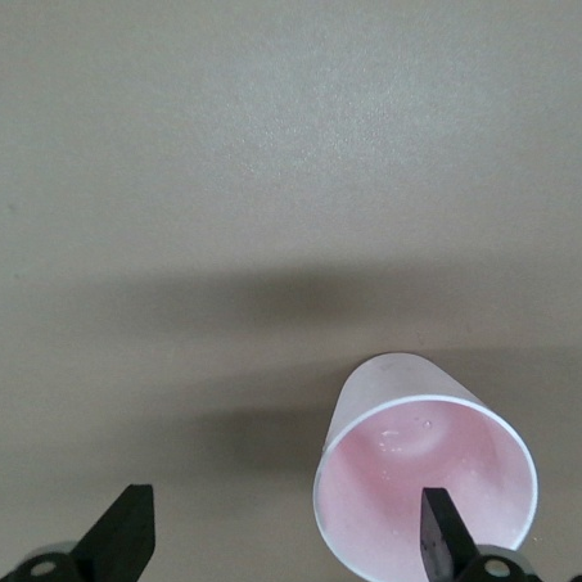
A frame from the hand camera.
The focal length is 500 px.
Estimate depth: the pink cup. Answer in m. 0.239 m
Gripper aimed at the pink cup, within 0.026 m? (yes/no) no
